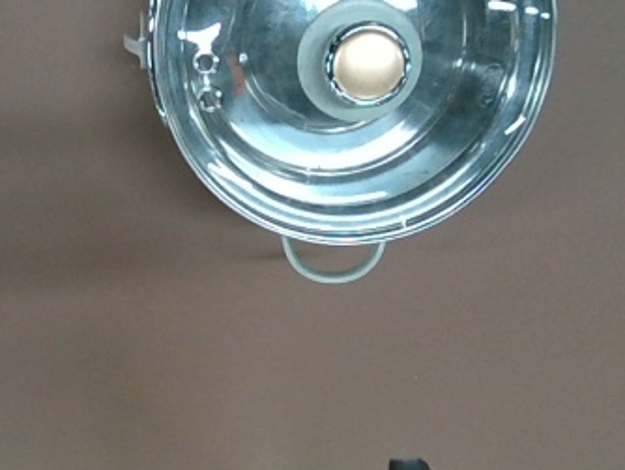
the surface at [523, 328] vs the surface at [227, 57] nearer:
the surface at [227, 57]
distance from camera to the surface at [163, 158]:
22.7 in
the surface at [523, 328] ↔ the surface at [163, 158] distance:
13.5 in
